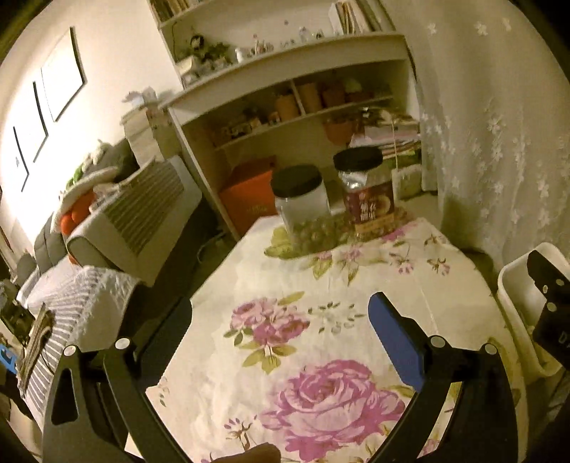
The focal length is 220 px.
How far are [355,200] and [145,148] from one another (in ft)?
3.42

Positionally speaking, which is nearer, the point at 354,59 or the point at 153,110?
the point at 354,59

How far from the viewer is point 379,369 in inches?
8.71

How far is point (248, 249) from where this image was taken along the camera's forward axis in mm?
542

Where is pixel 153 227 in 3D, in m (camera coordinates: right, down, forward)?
(-0.504, -0.031, 0.765)

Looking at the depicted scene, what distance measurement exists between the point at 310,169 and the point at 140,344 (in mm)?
379

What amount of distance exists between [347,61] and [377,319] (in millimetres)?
867

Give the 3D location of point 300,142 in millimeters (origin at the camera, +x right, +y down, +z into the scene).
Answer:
(113, -526, 1156)

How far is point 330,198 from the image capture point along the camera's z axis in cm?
115.2

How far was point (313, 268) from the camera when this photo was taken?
413mm

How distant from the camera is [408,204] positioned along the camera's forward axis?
860 millimetres

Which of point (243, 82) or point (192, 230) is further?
point (192, 230)

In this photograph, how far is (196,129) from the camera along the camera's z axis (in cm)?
87.0

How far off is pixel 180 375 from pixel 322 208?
1.319 ft

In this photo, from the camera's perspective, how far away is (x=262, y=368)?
0.926 ft

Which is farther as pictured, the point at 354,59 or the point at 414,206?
the point at 414,206

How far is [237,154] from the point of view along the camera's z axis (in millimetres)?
1179

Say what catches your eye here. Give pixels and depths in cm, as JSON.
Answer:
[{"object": "sofa", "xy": [107, 214], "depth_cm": 55.5}, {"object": "floral tablecloth", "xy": [321, 285], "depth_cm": 37.9}]
